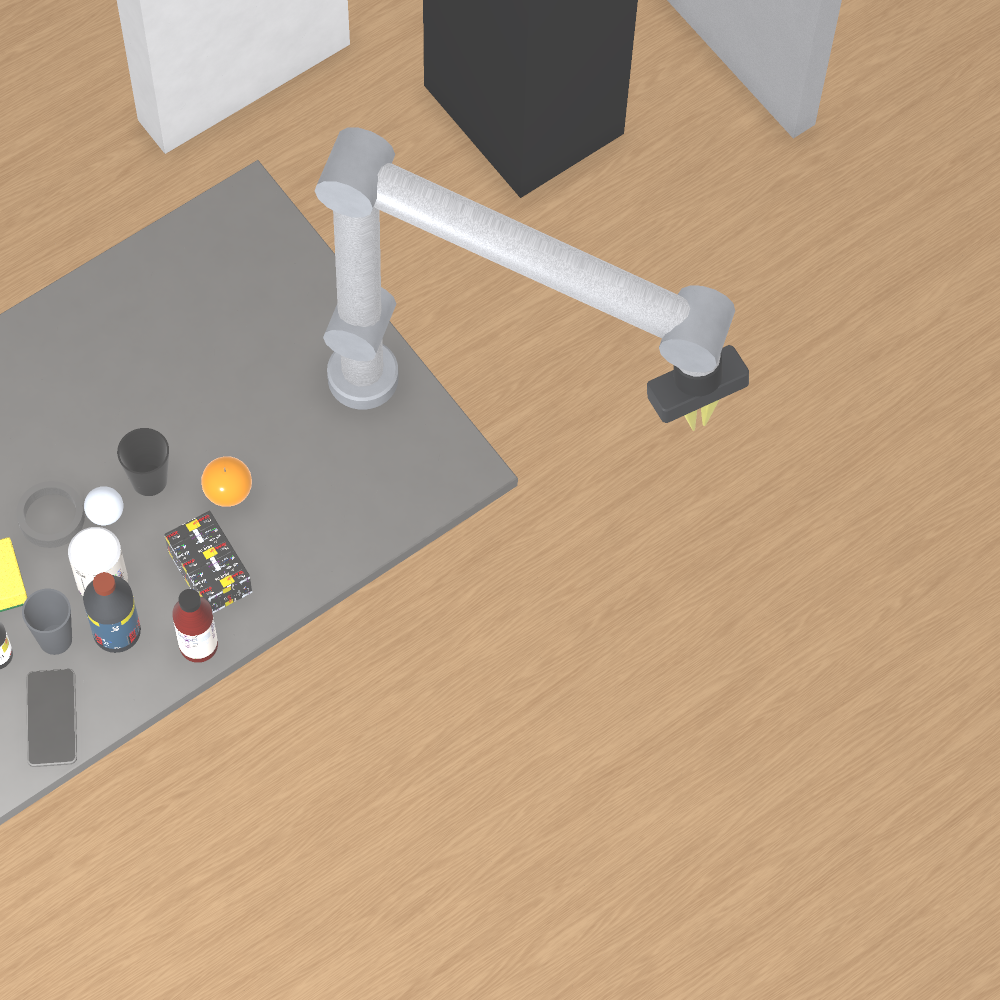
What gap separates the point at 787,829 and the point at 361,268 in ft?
4.849

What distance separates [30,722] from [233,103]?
1801 mm

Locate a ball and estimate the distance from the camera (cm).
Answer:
[103,505], 407.9 cm

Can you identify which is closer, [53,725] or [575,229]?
[53,725]

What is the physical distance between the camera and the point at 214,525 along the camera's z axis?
13.321ft

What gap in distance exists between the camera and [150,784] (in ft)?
15.959

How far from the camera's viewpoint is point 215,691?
4940 mm

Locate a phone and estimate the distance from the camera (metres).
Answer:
(51, 717), 3.987 metres

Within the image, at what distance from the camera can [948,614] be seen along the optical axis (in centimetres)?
502.8

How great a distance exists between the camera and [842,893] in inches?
189.06

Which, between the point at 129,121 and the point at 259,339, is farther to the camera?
the point at 129,121

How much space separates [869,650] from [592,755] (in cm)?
53.1

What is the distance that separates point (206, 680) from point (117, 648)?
13.5cm

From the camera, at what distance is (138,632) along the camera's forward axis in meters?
4.037

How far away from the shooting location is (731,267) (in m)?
5.327

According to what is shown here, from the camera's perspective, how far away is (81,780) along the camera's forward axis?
15.962 feet

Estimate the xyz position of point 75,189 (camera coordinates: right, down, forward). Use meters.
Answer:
(-0.806, -0.589, 5.375)

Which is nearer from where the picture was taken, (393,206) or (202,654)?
(393,206)

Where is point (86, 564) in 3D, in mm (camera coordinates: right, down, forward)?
(-581, 91, 3978)
